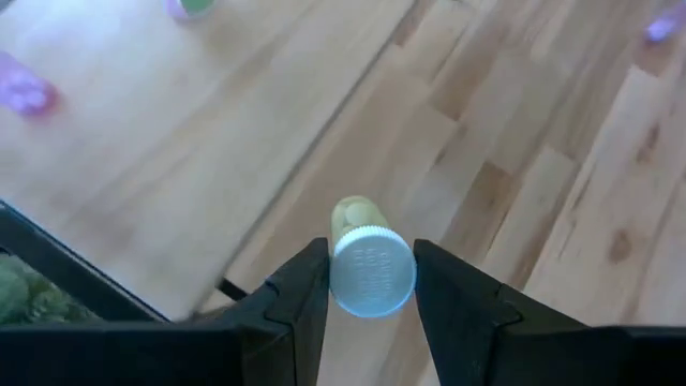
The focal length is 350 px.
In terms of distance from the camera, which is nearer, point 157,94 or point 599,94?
point 157,94

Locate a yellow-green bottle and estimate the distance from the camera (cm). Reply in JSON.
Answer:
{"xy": [364, 257], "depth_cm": 9.4}

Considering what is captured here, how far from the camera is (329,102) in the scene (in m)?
0.196

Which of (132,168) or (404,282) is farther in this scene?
(132,168)

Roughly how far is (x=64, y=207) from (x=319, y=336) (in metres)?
0.166

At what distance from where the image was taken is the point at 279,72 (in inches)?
7.80

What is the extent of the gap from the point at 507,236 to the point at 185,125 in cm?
29.2

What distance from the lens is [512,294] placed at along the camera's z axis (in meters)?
0.070

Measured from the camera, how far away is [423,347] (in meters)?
0.307

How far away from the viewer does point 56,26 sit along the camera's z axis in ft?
0.649

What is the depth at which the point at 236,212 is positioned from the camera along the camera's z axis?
0.179 meters

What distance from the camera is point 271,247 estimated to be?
321mm

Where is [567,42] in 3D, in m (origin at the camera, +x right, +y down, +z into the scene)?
(0.249, -0.172, 0.384)

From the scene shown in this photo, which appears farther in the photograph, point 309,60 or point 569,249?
point 569,249

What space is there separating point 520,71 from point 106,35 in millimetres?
373

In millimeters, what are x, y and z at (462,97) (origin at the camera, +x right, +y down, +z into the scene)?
(123, -104, 363)

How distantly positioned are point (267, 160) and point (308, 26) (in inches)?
3.40

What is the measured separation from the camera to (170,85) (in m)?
0.193
